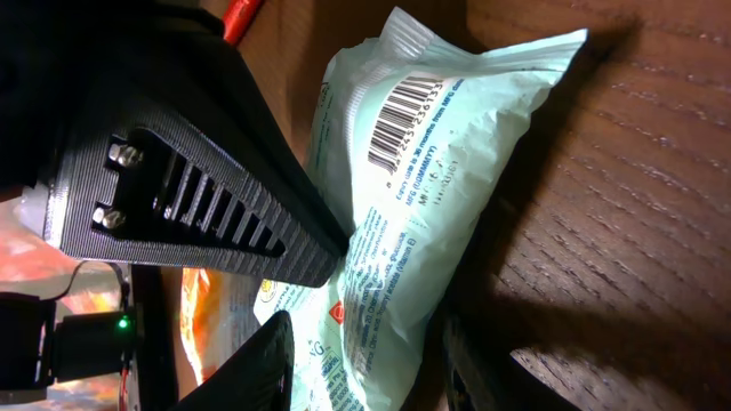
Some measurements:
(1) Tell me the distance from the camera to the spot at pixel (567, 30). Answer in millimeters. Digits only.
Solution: 77
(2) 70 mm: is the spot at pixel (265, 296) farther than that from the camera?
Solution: Yes.
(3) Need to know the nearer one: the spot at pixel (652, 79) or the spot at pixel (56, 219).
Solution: spot at pixel (652, 79)
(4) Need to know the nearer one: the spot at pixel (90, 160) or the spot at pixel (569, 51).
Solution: spot at pixel (569, 51)
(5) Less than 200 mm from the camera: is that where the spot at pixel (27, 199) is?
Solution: Yes.
